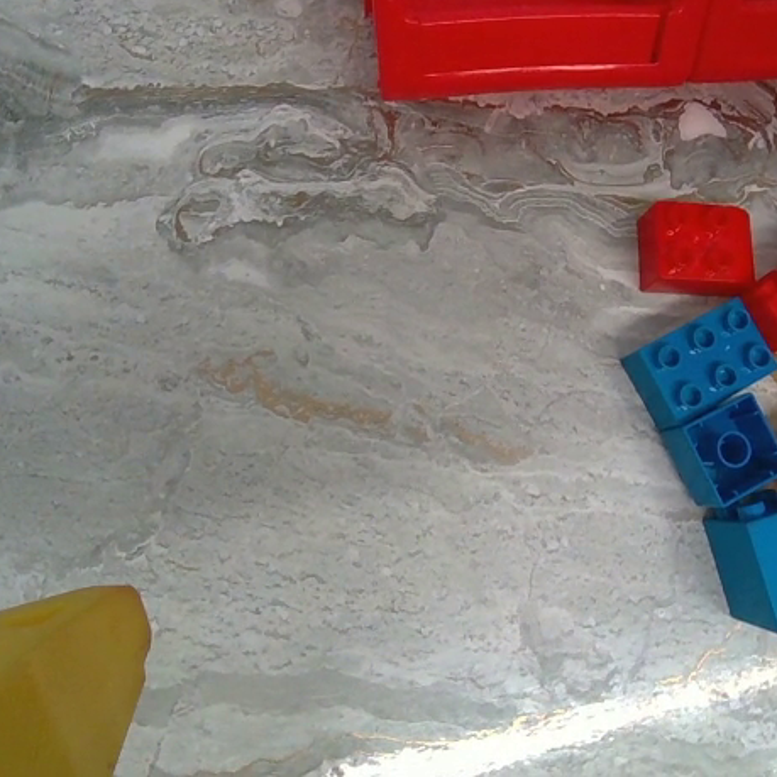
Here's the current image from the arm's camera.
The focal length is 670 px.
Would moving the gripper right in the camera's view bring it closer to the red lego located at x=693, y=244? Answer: Yes
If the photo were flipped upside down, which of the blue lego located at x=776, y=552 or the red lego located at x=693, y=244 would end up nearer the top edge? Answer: The blue lego
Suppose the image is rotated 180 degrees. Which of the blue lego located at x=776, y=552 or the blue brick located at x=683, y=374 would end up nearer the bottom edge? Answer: The blue brick
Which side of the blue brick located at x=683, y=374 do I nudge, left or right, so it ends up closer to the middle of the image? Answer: Right
